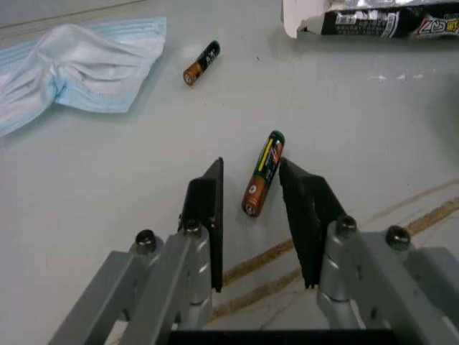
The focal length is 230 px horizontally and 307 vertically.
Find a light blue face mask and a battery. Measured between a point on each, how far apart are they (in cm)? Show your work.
Light blue face mask: pixel (93, 68), depth ~ 19.7 cm
Battery: pixel (193, 72), depth ~ 17.0 cm
Offset in the image plane ~ 9.2 cm
Depth offset = 19.7 - 17.0 = 2.7 cm
Total distance = sqrt(offset in the image plane**2 + depth offset**2) = sqrt(9.2**2 + 2.7**2) = 9.6 cm
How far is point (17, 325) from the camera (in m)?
0.098
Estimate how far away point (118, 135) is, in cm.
15.0
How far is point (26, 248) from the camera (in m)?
0.115
